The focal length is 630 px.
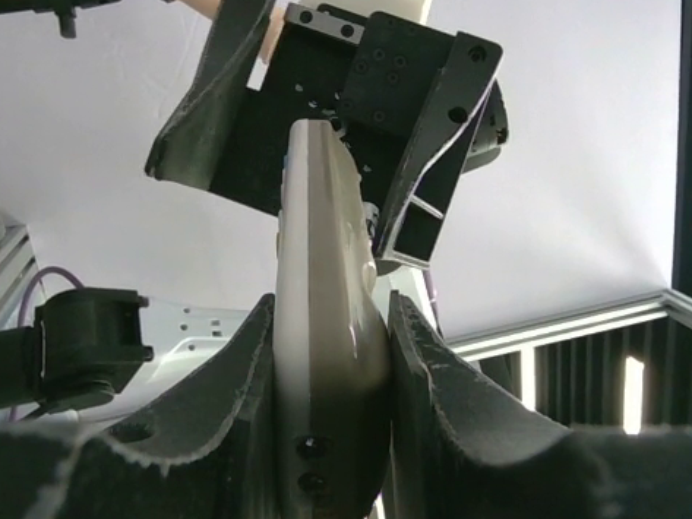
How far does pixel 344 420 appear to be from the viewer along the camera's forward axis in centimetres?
10.6

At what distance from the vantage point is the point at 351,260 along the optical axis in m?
0.13

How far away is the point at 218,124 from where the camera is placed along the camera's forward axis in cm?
25.0

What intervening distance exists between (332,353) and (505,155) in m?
0.81

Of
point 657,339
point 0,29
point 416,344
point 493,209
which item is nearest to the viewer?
point 416,344

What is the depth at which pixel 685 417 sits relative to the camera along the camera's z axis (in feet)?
9.41

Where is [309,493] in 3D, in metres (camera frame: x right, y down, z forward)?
(-0.006, 0.040, 0.110)

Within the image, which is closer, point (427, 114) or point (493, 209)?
point (427, 114)

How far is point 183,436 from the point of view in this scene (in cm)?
7.2

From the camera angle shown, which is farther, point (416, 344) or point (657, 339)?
point (657, 339)

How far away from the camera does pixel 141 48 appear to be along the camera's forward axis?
0.73 meters

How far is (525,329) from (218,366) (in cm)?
92.0

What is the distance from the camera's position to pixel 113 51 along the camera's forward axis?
72.6 centimetres

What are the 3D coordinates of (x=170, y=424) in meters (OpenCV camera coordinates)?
(-0.021, 0.020, 0.077)

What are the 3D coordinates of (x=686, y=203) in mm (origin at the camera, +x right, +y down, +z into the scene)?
(1317, -216, 2410)

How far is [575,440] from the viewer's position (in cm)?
3.4

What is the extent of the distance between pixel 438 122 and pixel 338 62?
7.5cm

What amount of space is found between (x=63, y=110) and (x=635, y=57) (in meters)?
0.76

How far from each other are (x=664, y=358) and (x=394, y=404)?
3.24 metres

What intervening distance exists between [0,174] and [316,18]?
601 millimetres

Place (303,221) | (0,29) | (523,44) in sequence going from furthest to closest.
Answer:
(523,44)
(0,29)
(303,221)

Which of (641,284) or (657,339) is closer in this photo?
(641,284)

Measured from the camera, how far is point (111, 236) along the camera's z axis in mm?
794
